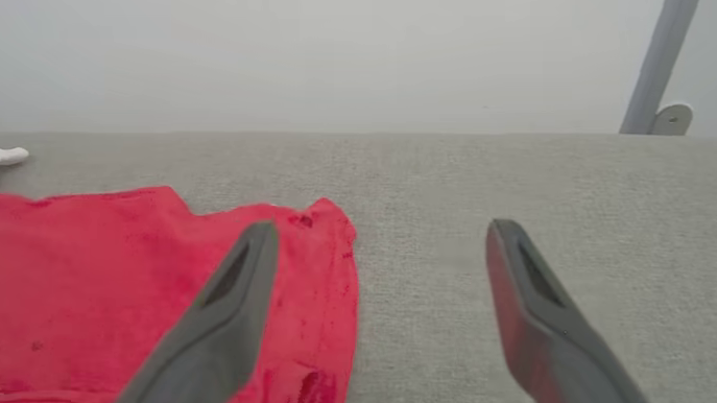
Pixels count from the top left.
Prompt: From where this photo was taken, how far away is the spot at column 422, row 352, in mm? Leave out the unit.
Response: 267

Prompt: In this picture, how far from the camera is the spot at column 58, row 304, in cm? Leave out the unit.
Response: 29.4

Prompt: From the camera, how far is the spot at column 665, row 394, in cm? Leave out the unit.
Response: 24.9

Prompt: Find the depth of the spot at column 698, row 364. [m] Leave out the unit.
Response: 0.260

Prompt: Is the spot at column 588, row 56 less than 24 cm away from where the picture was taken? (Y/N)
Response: N.

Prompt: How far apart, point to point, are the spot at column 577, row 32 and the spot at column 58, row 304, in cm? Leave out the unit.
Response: 50.4

